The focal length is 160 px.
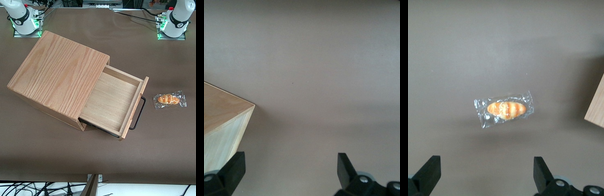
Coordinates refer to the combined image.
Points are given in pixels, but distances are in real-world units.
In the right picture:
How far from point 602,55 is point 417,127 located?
70.8 cm

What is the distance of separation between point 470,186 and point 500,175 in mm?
124

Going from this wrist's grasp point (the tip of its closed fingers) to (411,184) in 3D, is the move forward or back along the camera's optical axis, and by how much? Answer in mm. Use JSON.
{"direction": "back", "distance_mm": 61}

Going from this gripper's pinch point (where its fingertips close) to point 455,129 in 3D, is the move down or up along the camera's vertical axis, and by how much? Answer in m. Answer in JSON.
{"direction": "down", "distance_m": 0.059}

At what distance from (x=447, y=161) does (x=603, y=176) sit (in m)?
0.594

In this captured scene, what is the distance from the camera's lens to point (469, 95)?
1.828ft

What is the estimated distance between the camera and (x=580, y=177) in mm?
612

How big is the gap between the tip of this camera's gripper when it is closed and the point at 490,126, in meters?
0.413

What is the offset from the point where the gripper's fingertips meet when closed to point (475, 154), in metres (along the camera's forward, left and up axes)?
(0.417, 0.093, -0.157)

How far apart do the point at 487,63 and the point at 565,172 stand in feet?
1.645

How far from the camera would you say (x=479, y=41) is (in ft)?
1.769

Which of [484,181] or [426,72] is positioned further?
[484,181]

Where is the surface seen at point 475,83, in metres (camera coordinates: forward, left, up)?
(0.554, 0.108, 0.052)

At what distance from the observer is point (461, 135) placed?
56.9cm

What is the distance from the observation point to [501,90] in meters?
0.562

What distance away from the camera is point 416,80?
541 millimetres

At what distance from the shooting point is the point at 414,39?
0.524m

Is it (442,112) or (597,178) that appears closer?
(442,112)

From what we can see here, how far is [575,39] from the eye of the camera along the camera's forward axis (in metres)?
0.558

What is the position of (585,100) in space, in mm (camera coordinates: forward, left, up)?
(586, -285, -10)

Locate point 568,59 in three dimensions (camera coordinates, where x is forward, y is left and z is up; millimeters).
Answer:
(565, -218, 133)

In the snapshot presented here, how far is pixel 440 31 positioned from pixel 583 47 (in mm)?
493

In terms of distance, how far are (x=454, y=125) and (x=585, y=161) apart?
0.508 meters

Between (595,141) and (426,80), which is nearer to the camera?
(426,80)

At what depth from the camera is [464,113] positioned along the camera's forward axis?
1.843ft
